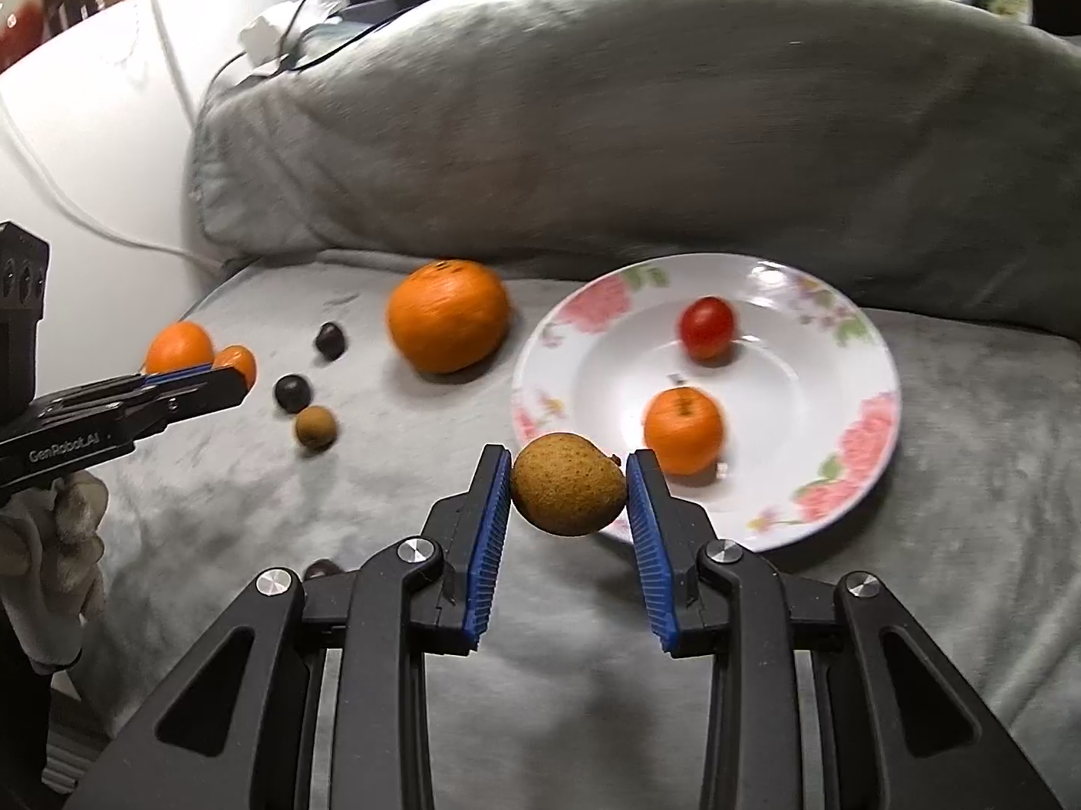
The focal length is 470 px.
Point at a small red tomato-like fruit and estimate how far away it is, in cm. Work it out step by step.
Position in the image: (706, 323)
Edges: (681, 342), (734, 315)
Size in the image = sqrt((734 - 681)^2 + (342 - 315)^2) = 59 px
Physical size: about 3.1 cm
Depth = focal length * physical size / size in the image = 470 * 3.1 / 59 = 24.7 cm
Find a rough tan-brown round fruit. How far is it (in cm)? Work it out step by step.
Position in the image: (570, 488)
Edges: (520, 453), (612, 520)
Size in the image = sqrt((612 - 520)^2 + (520 - 453)^2) = 114 px
Physical size: about 2.8 cm
Depth = focal length * physical size / size in the image = 470 * 2.8 / 114 = 11.5 cm
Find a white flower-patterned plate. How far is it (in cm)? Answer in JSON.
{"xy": [809, 392], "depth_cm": 20.6}
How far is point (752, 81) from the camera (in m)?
0.196
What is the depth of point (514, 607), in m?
0.167
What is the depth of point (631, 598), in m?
0.162
